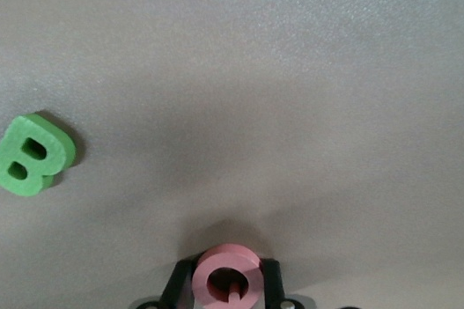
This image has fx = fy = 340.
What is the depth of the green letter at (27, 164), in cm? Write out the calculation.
Actual span ≈ 3.3 cm
Edge pixels: (11, 191), (52, 125)
Apparent span = √((52 - 11)² + (191 - 125)²) = 78 px
Depth = focal length · actual span / apparent span = 340 · 3.3 / 78 = 14.4 cm
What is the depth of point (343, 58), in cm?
13.5
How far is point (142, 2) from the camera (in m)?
0.13
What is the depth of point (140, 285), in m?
0.16
